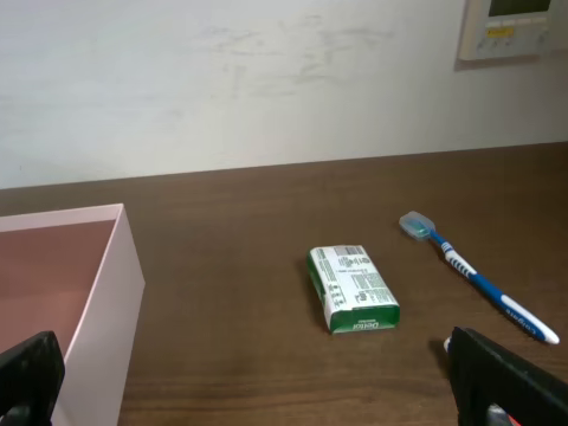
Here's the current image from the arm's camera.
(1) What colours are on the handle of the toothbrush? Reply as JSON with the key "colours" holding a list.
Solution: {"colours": ["blue", "white"]}
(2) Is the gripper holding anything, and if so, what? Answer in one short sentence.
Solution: The gripper doesn't appear to be holding anything, as its jaws are wide apart.
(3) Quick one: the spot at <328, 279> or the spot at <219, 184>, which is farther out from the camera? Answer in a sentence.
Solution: The spot at <219, 184> is deeper.
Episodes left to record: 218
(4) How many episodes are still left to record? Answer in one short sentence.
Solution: There are 218 episodes left to record.
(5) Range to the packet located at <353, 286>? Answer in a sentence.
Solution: It's 32.8 centimeters away.
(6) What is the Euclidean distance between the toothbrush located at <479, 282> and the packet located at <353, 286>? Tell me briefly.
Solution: 12.0 centimeters
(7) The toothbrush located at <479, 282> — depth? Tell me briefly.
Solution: About 35.9 centimeters from the camera.
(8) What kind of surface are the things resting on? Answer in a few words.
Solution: A dark brown wooden tabletop
